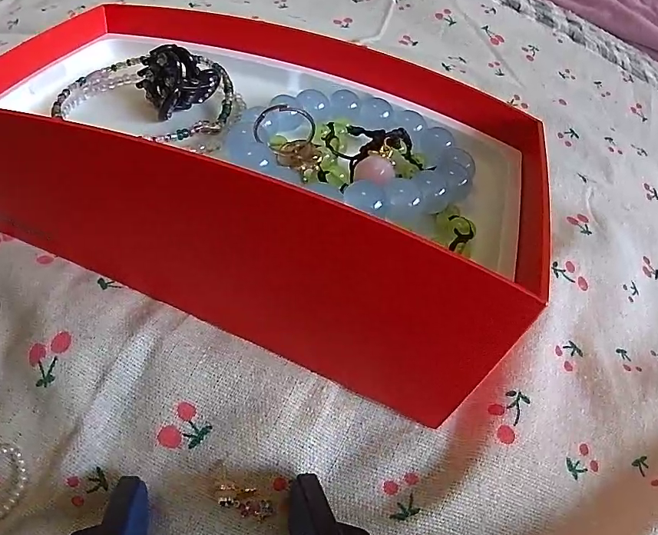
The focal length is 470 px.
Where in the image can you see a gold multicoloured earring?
[246, 495]

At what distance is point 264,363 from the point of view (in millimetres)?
127

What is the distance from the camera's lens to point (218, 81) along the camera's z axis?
0.486ft

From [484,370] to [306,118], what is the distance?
0.294ft

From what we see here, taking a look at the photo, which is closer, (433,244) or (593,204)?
(433,244)

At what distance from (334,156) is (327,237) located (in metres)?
0.045

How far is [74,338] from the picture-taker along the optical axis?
0.391ft

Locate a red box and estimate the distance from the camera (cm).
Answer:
(257,260), 10.8 cm

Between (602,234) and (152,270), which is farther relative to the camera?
(602,234)

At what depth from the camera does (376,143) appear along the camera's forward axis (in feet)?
0.444

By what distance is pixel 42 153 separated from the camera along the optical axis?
0.352 feet

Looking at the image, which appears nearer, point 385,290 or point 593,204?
point 385,290

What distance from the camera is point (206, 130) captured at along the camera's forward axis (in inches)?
5.33

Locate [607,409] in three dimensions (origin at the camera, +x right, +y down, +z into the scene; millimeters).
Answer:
(95, 40, 133)

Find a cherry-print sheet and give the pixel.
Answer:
(639, 367)

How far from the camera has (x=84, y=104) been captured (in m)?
0.142

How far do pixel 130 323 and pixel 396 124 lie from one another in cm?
10.2

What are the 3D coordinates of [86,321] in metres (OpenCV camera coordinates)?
(-0.070, 0.014, 0.124)

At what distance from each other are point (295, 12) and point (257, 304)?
272 millimetres

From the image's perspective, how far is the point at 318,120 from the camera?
14.5cm
